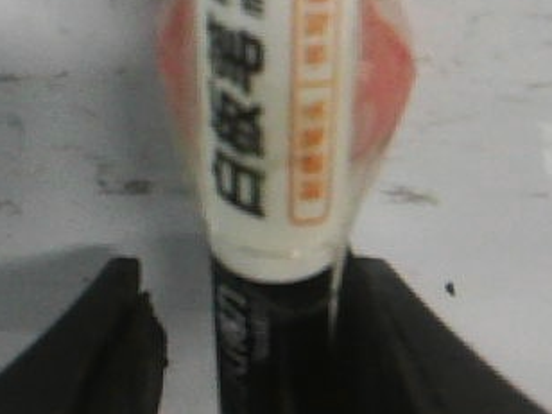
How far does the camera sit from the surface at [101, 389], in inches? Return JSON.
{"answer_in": 3.4}
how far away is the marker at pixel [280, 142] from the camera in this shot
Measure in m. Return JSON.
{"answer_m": 0.084}
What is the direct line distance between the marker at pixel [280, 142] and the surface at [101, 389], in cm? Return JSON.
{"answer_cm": 2.9}
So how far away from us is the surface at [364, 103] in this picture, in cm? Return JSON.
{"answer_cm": 9.8}
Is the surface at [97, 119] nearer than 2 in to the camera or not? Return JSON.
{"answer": false}
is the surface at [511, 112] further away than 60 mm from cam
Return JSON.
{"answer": true}
